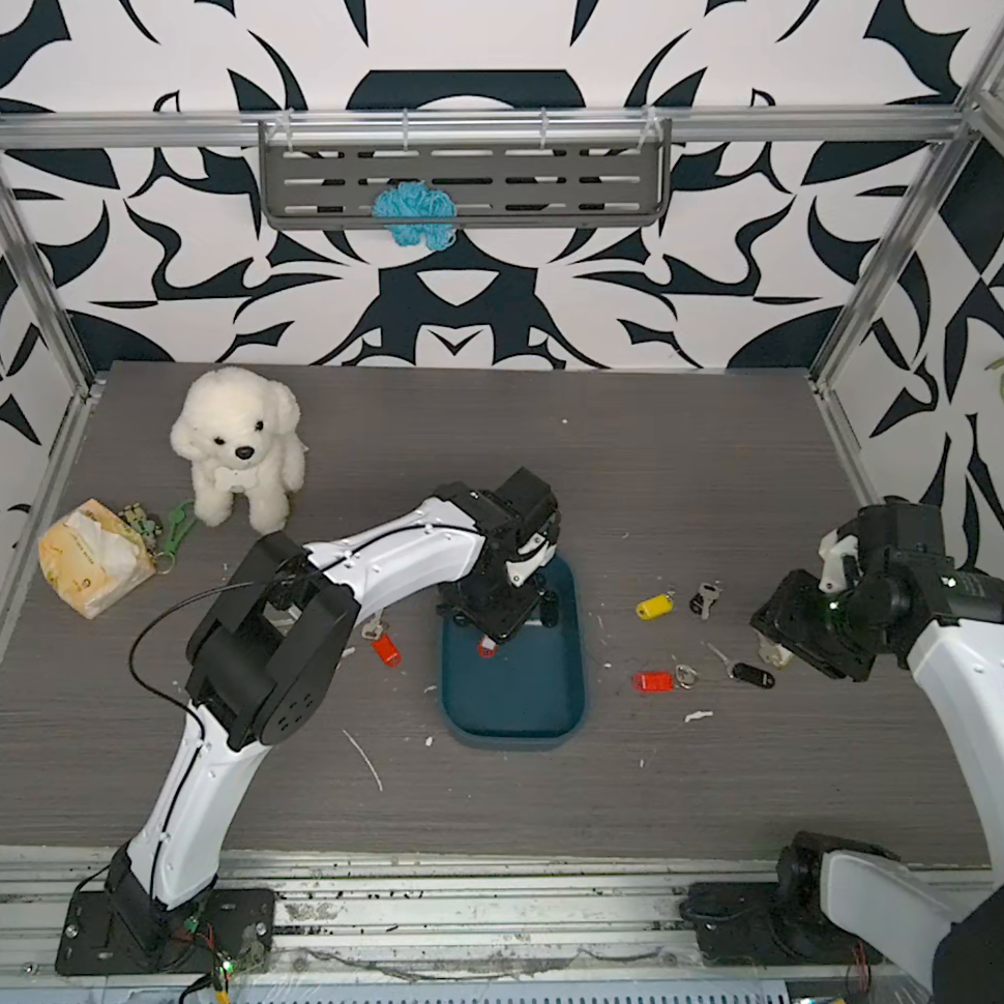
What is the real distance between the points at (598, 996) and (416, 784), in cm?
25.4
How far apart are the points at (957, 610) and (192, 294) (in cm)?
98.6
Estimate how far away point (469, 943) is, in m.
0.75
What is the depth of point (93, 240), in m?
1.09
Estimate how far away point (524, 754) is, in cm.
86.2
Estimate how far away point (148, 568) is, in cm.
99.2
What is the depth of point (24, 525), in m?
1.11
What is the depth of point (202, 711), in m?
0.57
